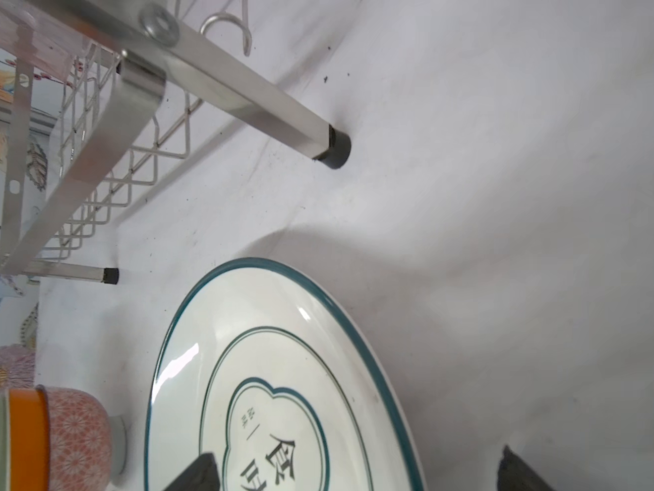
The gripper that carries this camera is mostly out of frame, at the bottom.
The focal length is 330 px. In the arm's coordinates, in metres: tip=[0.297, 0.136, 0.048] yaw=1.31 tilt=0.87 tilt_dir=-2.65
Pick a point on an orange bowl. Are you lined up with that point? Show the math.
Orange bowl: at (28, 414)
Where the gripper would land if lowered straight down: (414, 438)
Error right in the picture ≈ -0.275 m
Error up in the picture ≈ -0.021 m (measured in the arm's xy plane; from this camera angle, the point appears above the landing spot)
Picture right, in the arm's axes = (cos(yaw), sin(yaw)) = (cos(1.31), sin(1.31)) = (0.258, 0.966)
Picture up, in the arm's axes = (-sin(yaw), cos(yaw)) = (-0.966, 0.258)
Move = error right × picture right + error up × picture up = -0.275 × (0.258, 0.966) + (-0.021) × (-0.966, 0.258) = (-0.051, -0.271) m
New position = tip + move = (0.297, 0.136) + (-0.051, -0.271) = (0.246, -0.135) m
Distance to move = √((-0.051)² + (-0.271)²) = 0.276 m
Lined up (within 0.02 m)? 0.276 ≥ 0.02, so no
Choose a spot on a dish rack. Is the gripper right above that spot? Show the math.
Dish rack: at (114, 147)
Where the gripper would land if lowered straight down: (414, 438)
Error right in the picture ≈ -0.078 m
Error up in the picture ≈ 0.099 m
Picture right, in the arm's axes = (cos(yaw), sin(yaw)) = (cos(1.31), sin(1.31)) = (0.258, 0.966)
Picture up, in the arm's axes = (-sin(yaw), cos(yaw)) = (-0.966, 0.258)
Move = error right × picture right + error up × picture up = -0.078 × (0.258, 0.966) + 0.099 × (-0.966, 0.258) = (-0.116, -0.050) m
New position = tip + move = (0.297, 0.136) + (-0.116, -0.050) = (0.181, 0.086) m
Distance to move = √((-0.116)² + (-0.050)²) = 0.126 m
Lined up (within 0.02 m)? 0.126 ≥ 0.02, so no
